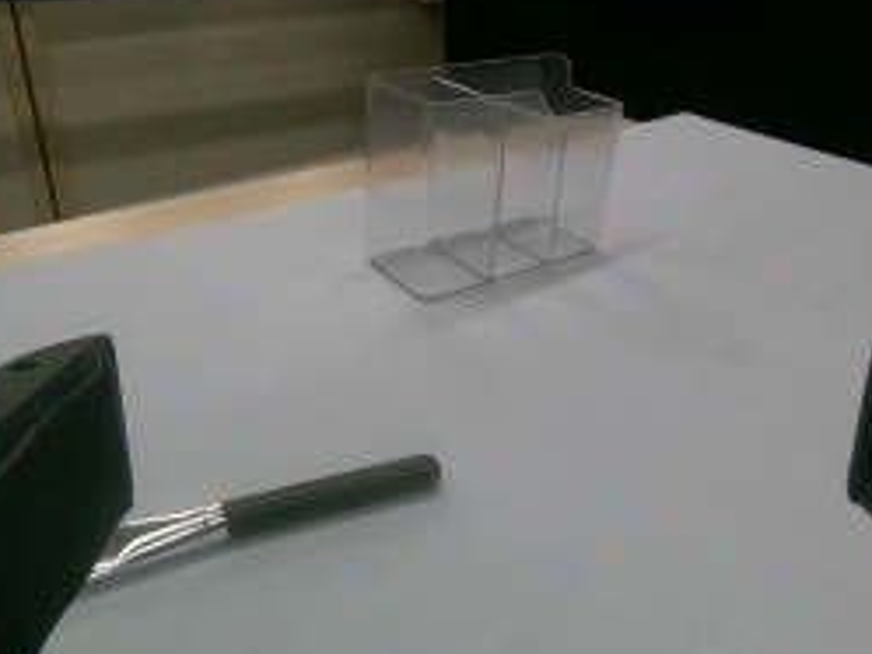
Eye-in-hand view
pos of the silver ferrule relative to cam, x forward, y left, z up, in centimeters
(23.8, 8.0, -7.1)
